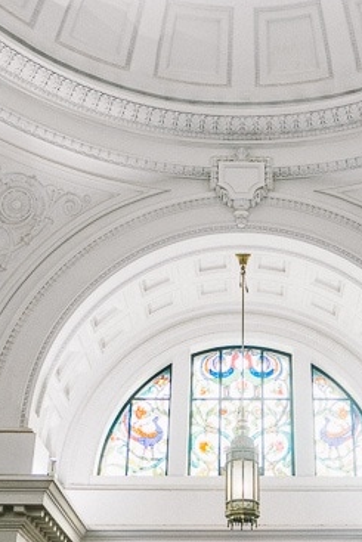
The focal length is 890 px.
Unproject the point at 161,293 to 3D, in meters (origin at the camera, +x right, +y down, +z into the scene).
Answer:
(-0.31, 0.35, 14.67)

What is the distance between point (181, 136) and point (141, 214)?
131 centimetres

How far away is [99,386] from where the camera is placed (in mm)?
15435

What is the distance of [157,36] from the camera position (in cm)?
1307

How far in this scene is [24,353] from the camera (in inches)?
497

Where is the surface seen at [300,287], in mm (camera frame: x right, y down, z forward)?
(1974, 257, 14614)

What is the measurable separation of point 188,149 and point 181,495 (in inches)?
217

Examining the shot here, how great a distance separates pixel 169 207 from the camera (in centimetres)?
1330

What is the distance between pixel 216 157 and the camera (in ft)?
43.5

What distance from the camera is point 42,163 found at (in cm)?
1283

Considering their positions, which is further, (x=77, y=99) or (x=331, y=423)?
(x=331, y=423)

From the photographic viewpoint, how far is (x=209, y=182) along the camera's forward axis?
43.9 feet

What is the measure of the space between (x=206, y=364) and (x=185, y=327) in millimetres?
742

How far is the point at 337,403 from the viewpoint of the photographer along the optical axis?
15.3m

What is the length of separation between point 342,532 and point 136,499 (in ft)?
10.8

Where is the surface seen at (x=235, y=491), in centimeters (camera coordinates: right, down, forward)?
(68, 268, 1114)

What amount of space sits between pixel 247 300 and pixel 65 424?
3677 millimetres

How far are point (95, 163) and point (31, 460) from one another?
4240 mm

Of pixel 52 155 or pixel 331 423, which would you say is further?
pixel 331 423

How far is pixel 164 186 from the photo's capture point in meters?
13.4
